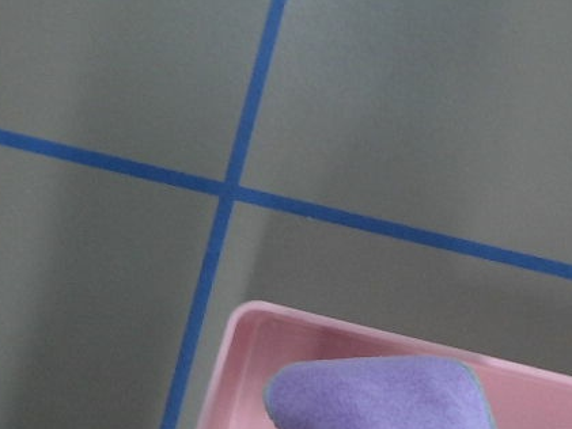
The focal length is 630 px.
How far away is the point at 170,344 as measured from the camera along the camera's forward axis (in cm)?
41.7

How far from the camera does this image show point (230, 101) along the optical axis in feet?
1.43

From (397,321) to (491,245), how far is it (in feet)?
0.27

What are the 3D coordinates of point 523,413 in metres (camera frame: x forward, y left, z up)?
(0.408, -0.161, -0.135)

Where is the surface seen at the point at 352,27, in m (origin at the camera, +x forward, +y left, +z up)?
(0.441, -0.046, 0.128)

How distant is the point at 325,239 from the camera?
424 millimetres

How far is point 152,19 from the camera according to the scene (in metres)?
0.44

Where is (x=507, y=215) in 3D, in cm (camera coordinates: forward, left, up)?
(42.6, -15.3, 0.0)

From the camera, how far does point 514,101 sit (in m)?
0.43

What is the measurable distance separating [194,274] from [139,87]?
13.1 cm

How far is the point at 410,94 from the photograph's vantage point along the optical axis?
43.6 cm

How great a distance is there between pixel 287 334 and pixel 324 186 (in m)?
0.10

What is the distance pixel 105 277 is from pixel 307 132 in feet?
0.55

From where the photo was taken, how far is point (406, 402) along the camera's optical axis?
22.1 centimetres

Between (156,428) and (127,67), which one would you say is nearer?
(156,428)

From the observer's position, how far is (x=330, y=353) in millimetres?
413

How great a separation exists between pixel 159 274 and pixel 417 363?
22.7 cm

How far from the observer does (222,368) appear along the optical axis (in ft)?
1.03

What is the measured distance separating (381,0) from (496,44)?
8.6 centimetres
